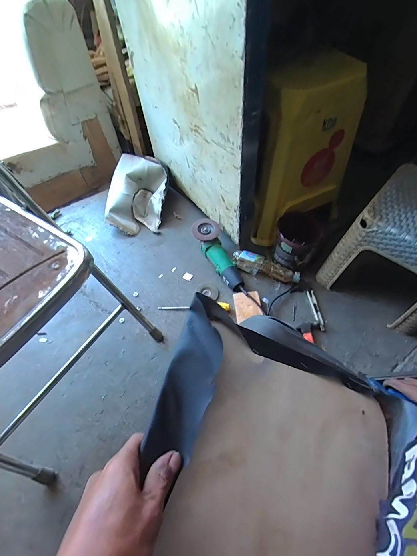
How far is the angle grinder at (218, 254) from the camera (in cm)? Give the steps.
Edges: (200, 219), (239, 292)
Physical size ≈ 27.9 cm
Apparent size = √((239 − 200)² + (292 − 219)²) = 83 px
Focal length ≈ 270 px
Depth = focal length × physical size ÷ apparent size = 270 × 27.9 ÷ 83 = 90.8 cm
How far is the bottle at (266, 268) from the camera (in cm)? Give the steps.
Edges: (232, 256), (299, 281)
Physical size ≈ 23.7 cm
Apparent size = √((299 − 232)² + (281 − 256)²) = 72 px
Depth = focal length × physical size ÷ apparent size = 270 × 23.7 ÷ 72 = 88.9 cm
